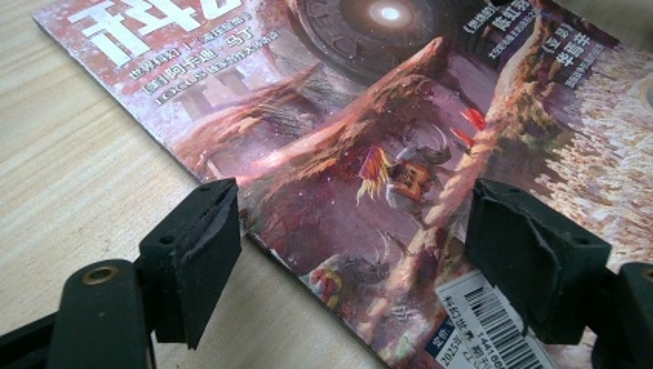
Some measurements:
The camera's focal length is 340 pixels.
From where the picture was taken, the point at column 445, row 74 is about 5.6 inches away.
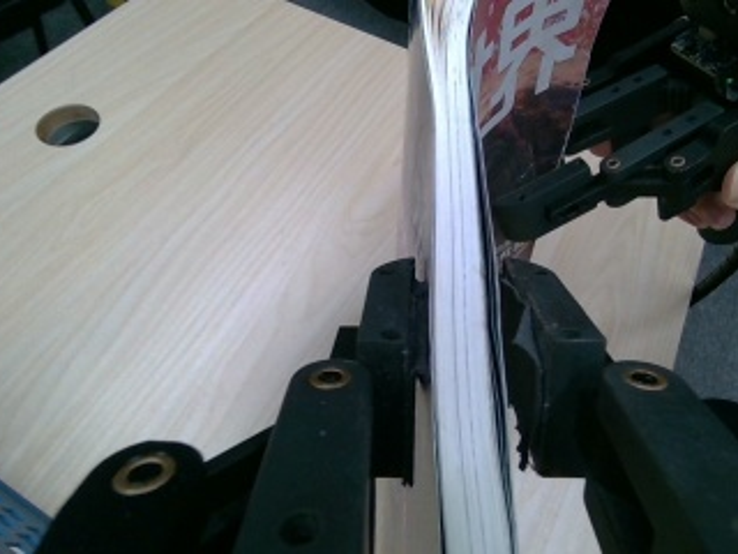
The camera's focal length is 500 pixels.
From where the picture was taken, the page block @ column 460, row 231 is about 3.3 inches away.
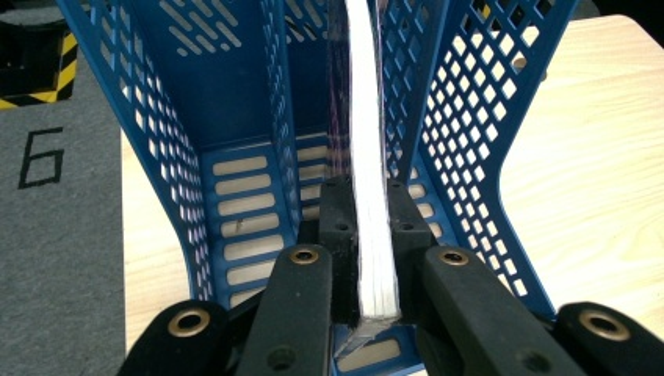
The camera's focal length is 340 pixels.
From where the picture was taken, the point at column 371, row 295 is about 3.0 inches away.
